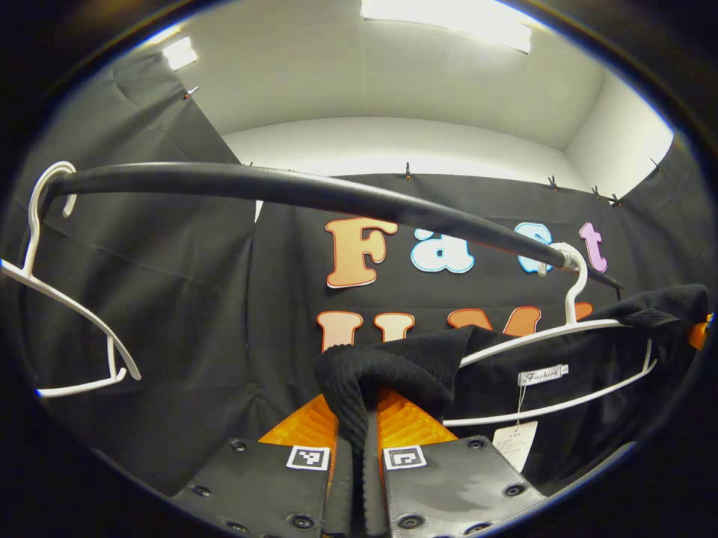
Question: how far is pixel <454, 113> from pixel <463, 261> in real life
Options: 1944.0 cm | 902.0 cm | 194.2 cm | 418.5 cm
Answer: 194.2 cm

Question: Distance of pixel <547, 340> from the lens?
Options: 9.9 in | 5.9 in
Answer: 5.9 in

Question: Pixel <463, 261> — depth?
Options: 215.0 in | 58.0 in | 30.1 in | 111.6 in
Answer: 30.1 in

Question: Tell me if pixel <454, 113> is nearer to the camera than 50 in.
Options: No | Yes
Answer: No

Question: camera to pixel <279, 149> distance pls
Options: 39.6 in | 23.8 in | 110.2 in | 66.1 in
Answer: 66.1 in

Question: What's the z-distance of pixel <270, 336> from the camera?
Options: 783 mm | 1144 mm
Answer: 783 mm

